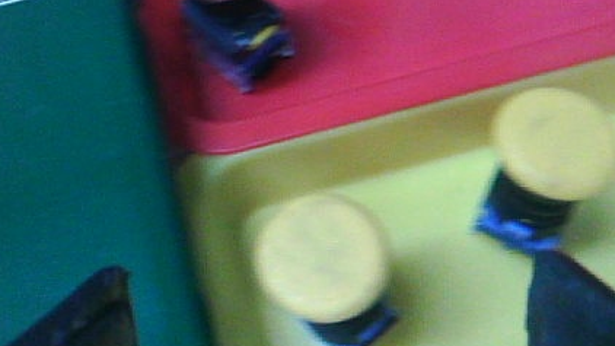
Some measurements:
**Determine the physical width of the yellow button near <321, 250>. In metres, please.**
0.038 meters

